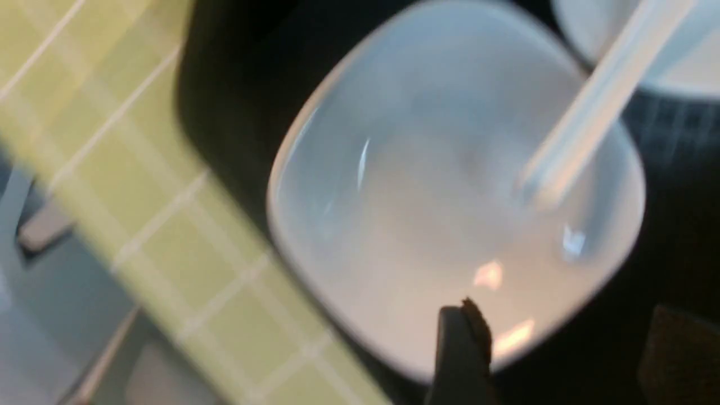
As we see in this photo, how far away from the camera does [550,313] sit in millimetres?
217

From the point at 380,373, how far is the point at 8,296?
31.0 centimetres

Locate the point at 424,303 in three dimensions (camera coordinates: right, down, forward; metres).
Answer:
(0.024, 0.041, 0.225)

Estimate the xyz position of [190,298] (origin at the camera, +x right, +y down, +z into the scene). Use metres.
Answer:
(-0.094, 0.046, 0.270)

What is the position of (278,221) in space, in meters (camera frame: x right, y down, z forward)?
(-0.040, 0.004, 0.223)

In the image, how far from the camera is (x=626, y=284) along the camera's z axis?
0.721 feet

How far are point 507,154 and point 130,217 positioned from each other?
0.19 m

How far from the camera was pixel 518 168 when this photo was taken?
207 millimetres

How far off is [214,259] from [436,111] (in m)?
0.14

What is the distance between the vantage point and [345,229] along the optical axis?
0.23 m

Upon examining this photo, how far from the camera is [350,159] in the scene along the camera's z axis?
9.02 inches

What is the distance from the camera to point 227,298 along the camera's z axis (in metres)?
0.27

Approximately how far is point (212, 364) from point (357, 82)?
173mm

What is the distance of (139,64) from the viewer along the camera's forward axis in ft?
0.80

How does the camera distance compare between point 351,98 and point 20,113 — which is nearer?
point 351,98

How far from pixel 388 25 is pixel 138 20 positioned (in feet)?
0.41

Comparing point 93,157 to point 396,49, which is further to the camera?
point 93,157

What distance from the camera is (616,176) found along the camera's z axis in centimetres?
20.6

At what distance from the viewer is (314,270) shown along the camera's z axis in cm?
22.7

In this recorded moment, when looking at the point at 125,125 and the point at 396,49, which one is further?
the point at 125,125

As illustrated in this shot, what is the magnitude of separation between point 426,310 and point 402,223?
4.0 cm
